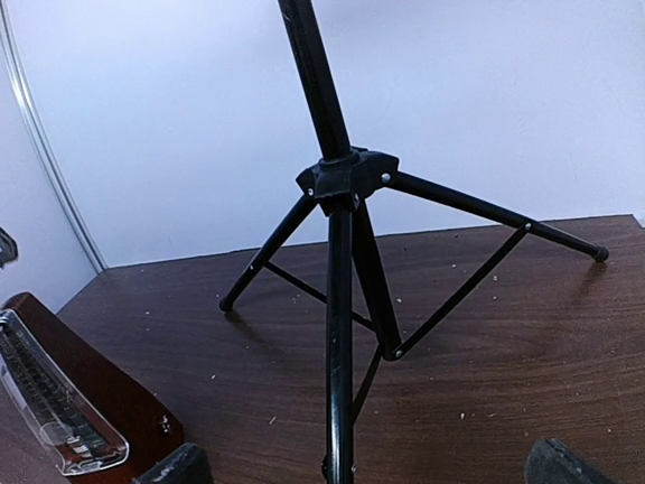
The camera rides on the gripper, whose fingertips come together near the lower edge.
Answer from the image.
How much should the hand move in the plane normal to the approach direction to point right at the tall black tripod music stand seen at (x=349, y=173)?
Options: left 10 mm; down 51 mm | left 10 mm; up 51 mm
left 10 mm; up 51 mm
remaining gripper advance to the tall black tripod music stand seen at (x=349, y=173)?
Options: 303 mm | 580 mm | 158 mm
158 mm
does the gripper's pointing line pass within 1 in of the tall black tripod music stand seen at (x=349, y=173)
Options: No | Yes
No
